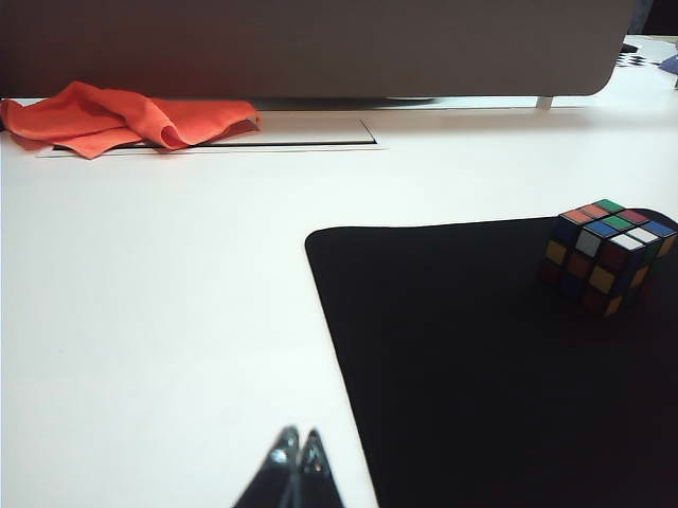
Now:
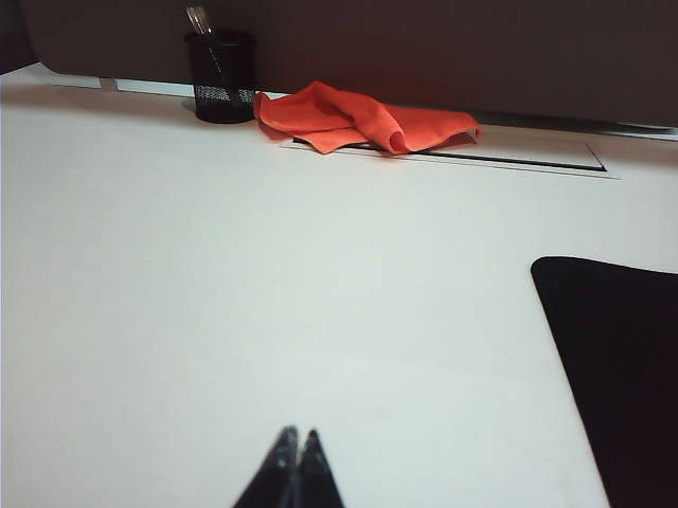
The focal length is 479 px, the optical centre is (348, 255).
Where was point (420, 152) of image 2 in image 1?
[199, 145]
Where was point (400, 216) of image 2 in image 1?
[176, 213]
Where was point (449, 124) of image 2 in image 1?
[227, 113]
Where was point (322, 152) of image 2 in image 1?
[88, 157]
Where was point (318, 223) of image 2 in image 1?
[80, 235]
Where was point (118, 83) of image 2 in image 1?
out of view
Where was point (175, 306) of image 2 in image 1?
out of view
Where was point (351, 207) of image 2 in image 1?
[120, 212]
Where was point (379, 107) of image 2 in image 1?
[147, 102]
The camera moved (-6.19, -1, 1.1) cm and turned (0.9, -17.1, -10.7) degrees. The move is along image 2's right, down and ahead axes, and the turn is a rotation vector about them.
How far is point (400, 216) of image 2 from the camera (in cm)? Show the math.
Match in image 1: (176, 213)
Lens distortion: small
Corrected for the turn = (176, 213) rotated by (-0.9, 17.1, 10.7) degrees = (334, 206)
Disparity in x = 334 − 400 = -66 px
Pixels from centre = 334 − 348 = -14 px
Depth = (focal length × move right − pixels from centre × move ahead) / disparity = (479 × (-6.19) − (-14) × 1.1) / (-66) = (-2965.01 − (-15.4)) / (-66) = -2949.61 / (-66) = 44.7 cm
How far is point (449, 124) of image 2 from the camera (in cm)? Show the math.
Match in image 1: (227, 113)
Lens distortion: small
Corrected for the turn = (227, 113) rotated by (-0.9, 17.1, 10.7) degrees = (399, 118)
Disparity in x = 399 − 449 = -50 px
Pixels from centre = 399 − 348 = 51 px
Depth = (focal length × move right − pixels from centre × move ahead) / disparity = (479 × (-6.19) − 51 × 1.1) / (-50) = (-2965.01 − 56.1) / (-50) = -3021.11 / (-50) = 60.4 cm
